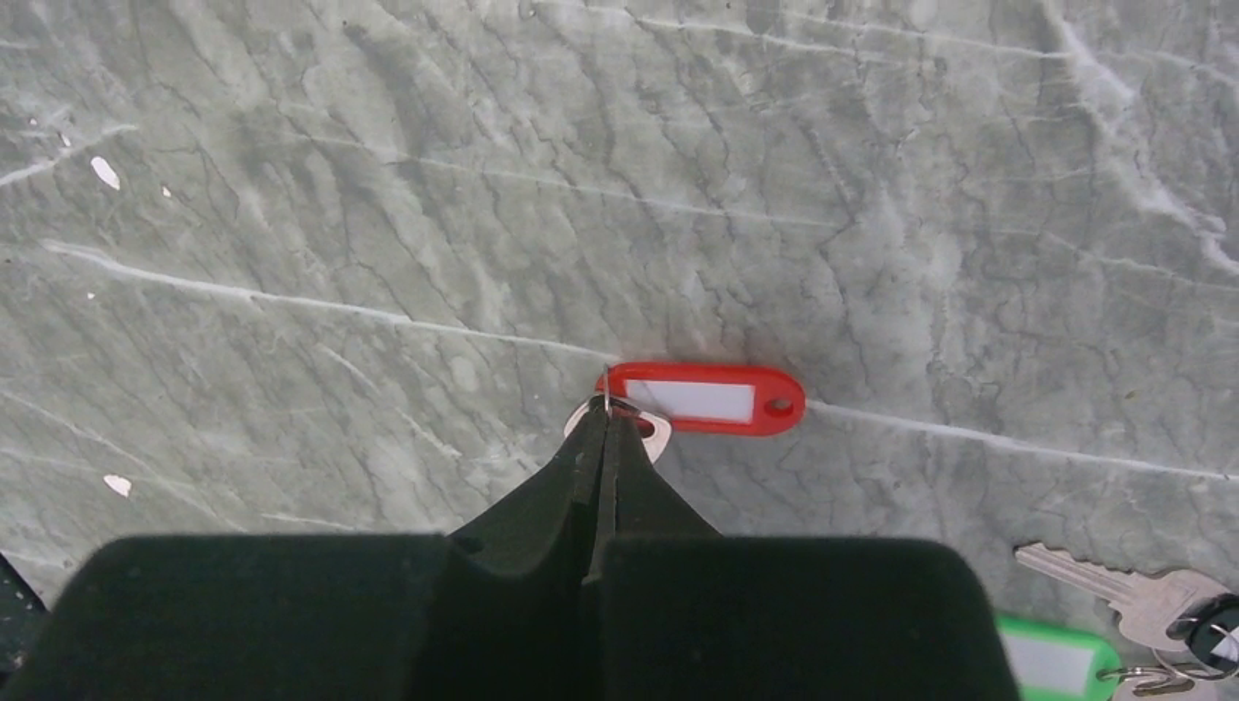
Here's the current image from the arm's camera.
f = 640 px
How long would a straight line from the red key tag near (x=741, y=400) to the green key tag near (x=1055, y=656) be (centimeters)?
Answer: roughly 11.6 cm
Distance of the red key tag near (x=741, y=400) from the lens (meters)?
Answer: About 0.147 m from the camera.
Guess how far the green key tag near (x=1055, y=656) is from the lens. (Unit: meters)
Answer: Maybe 0.169 m.
